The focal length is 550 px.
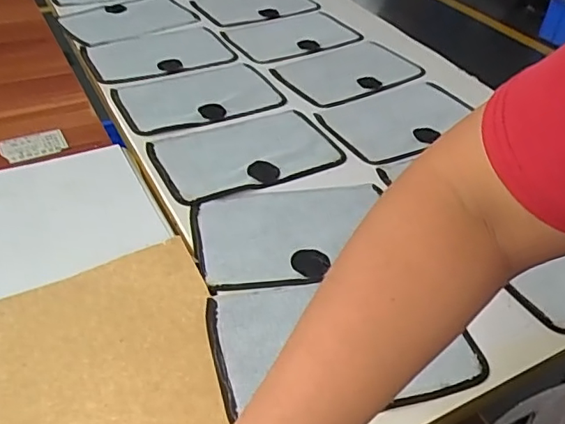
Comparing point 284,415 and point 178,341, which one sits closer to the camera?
point 284,415

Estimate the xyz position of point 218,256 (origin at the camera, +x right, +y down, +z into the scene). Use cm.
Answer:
(-6.3, 4.4, 54.7)

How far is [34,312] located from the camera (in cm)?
49.2

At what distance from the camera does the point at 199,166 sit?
0.646 metres

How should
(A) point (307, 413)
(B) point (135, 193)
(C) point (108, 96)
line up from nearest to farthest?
(A) point (307, 413) → (B) point (135, 193) → (C) point (108, 96)

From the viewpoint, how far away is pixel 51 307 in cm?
49.7

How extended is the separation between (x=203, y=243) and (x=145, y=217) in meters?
0.087

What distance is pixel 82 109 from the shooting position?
734mm

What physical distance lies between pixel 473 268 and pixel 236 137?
479mm

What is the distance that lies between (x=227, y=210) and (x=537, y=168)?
1.345 feet

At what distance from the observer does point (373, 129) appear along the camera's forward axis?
74.5 cm

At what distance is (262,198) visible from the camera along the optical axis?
24.50 inches

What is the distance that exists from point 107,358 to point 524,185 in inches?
14.18

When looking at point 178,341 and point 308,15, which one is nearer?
point 178,341

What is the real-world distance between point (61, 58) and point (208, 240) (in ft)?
1.471

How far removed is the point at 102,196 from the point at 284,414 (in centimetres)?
42.4

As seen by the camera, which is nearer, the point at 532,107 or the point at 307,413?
the point at 532,107

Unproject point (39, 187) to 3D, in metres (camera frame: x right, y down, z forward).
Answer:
(-0.264, -0.026, 0.601)

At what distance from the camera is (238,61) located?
861 mm

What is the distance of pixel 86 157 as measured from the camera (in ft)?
2.126

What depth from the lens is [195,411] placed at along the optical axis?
0.428m

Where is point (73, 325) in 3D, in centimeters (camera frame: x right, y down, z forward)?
(-18.1, 9.8, 48.1)

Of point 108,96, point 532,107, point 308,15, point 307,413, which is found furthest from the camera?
point 308,15
